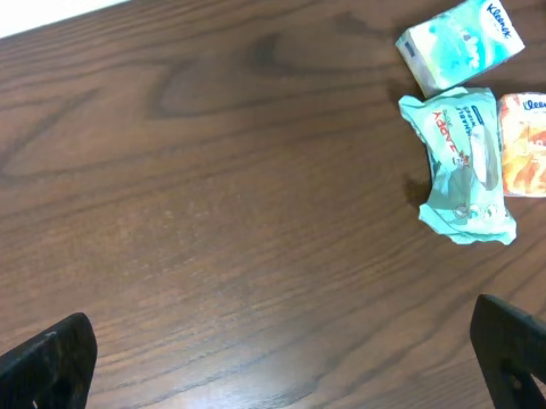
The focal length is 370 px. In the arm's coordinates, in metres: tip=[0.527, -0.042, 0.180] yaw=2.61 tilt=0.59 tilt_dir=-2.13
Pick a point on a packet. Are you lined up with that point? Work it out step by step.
Packet: at (452, 119)
Going straight down, the gripper lands at: (269, 288)
Offset right in the image ≈ 0.126 m
Offset up in the image ≈ 0.118 m
Image right, in the arm's axes = (cos(yaw), sin(yaw)) = (cos(2.61), sin(2.61)) = (-0.862, 0.507)
Image up, in the arm's axes = (-sin(yaw), cos(yaw)) = (-0.507, -0.862)
Move = offset right × image right + offset up × image up = 0.126 × (-0.862, 0.507) + 0.118 × (-0.507, -0.862) = (-0.168, -0.038) m
Goal = tip + move = (0.527, -0.042) + (-0.168, -0.038) = (0.359, -0.080) m
Distance to move = √((-0.168)² + (-0.038)²) = 0.172 m
Lined up (within 0.02 m)? 0.172 ≥ 0.02, so no
